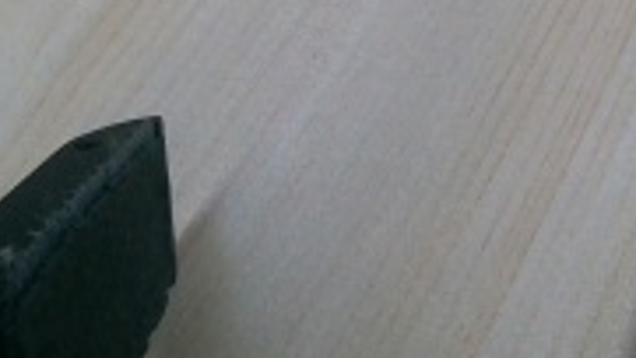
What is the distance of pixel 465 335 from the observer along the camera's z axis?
0.329 ft

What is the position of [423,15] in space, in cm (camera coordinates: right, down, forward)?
(1.7, -2.6, 12.0)

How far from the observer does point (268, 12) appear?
123 millimetres

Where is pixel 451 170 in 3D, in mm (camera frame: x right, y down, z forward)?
(19, -1, 109)

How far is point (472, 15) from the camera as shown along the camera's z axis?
11.9 centimetres

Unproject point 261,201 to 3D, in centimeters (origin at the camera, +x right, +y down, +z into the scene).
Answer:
(-0.8, 0.3, 11.0)

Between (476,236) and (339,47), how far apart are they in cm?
3.7

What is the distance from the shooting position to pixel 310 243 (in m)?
0.107

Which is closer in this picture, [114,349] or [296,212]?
[114,349]

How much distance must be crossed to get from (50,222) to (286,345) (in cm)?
4.1

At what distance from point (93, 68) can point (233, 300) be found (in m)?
0.044

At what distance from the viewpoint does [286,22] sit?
12.2 cm

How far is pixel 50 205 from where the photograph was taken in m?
0.073

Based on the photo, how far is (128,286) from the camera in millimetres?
82

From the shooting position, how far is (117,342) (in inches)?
3.17

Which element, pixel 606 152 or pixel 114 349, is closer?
pixel 114 349

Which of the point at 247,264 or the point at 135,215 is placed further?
the point at 247,264

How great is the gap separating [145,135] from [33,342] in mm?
27

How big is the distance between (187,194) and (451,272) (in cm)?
3.9

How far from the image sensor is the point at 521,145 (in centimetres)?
11.0
